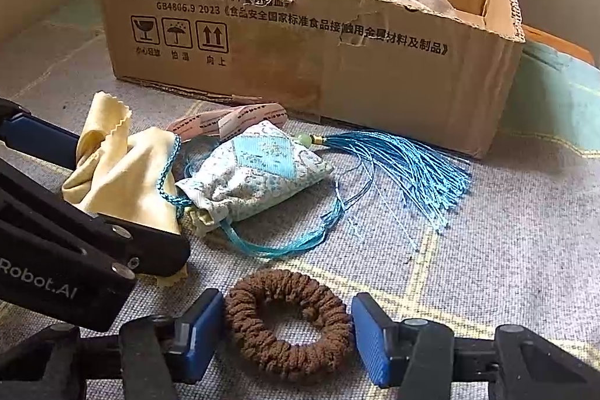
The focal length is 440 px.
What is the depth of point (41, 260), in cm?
9.2
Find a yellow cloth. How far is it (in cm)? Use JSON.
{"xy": [119, 167], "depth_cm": 17.8}
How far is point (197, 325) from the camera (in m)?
0.108
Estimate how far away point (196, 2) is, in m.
0.223
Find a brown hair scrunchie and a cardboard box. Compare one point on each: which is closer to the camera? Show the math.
Brown hair scrunchie: pixel (278, 358), depth ≈ 13.5 cm
Cardboard box: pixel (327, 43), depth ≈ 21.4 cm
Depths: 13.5 < 21.4
Answer: brown hair scrunchie
